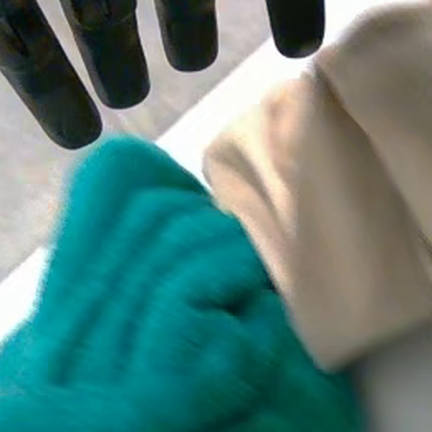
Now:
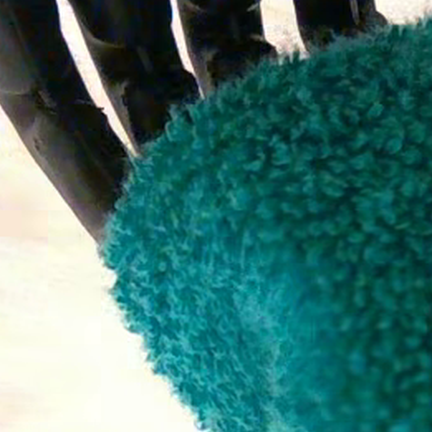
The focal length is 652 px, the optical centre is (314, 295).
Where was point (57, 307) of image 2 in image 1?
out of view
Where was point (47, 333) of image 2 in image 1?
out of view
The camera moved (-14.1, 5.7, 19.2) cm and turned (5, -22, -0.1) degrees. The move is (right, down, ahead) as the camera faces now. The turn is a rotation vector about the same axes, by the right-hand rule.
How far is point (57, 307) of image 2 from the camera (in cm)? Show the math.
In image 1: out of view, so can't triangulate
Depth ~ 47.5 cm
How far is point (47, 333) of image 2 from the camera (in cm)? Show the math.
In image 1: out of view, so can't triangulate
Depth ~ 47.6 cm
